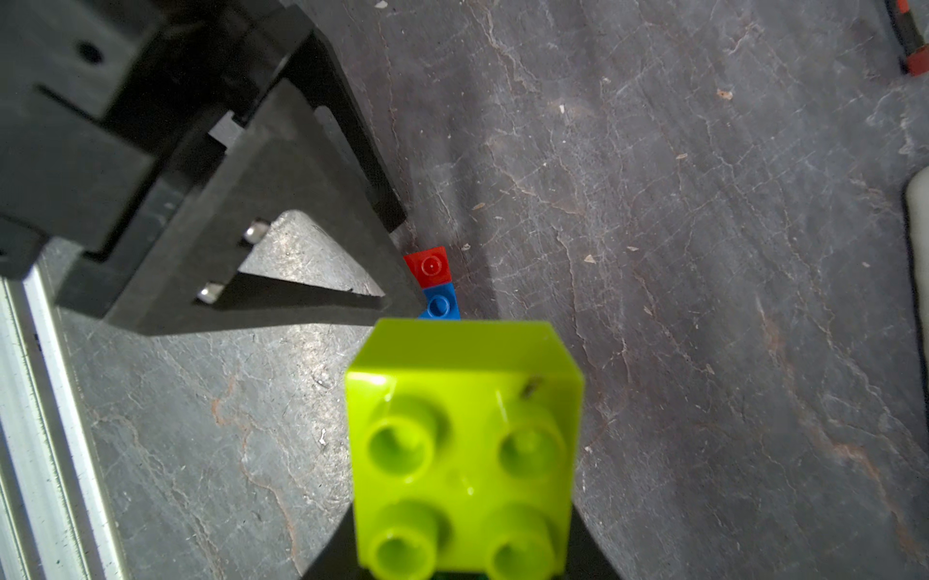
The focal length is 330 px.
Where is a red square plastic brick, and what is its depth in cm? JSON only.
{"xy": [427, 262], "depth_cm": 15.3}
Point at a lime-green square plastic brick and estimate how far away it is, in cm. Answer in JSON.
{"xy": [462, 395], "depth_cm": 5.1}
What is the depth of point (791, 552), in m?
0.187
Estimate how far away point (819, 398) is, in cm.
18.5
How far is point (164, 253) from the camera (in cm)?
7.1
